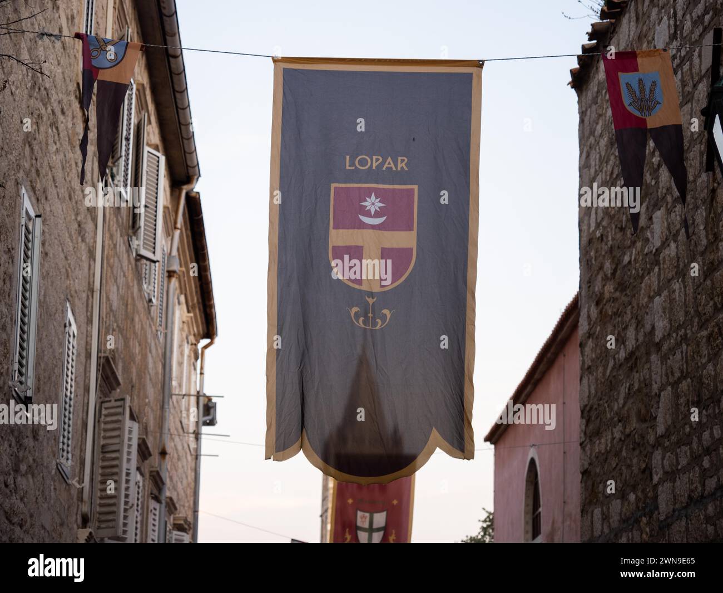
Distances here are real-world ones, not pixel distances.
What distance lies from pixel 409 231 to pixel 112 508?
4449 mm

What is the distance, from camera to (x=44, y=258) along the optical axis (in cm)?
805

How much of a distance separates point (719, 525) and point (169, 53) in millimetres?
8889

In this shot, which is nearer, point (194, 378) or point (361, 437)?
point (361, 437)

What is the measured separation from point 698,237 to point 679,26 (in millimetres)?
1669

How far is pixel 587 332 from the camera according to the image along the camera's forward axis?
35.3 feet

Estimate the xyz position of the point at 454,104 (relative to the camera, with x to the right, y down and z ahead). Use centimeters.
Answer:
(66, -135, 841)

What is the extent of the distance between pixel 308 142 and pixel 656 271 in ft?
8.85

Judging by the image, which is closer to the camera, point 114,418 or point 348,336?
point 348,336

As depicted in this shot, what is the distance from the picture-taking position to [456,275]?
816cm

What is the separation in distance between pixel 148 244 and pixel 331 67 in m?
5.39

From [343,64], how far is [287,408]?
8.07 feet

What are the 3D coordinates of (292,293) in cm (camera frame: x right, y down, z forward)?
(-47, -2, 808)

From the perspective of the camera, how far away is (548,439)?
16.1 metres

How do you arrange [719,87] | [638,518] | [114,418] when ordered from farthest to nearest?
[114,418] → [638,518] → [719,87]

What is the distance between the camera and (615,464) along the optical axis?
962 cm

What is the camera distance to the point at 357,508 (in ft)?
53.2

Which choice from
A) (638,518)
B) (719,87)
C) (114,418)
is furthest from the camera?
(114,418)

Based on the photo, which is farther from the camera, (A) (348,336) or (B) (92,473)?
(B) (92,473)

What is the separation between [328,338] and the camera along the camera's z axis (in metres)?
7.98

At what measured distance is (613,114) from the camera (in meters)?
7.62

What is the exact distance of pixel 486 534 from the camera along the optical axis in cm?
4550

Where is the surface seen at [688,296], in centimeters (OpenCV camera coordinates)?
(218, 0, 794)
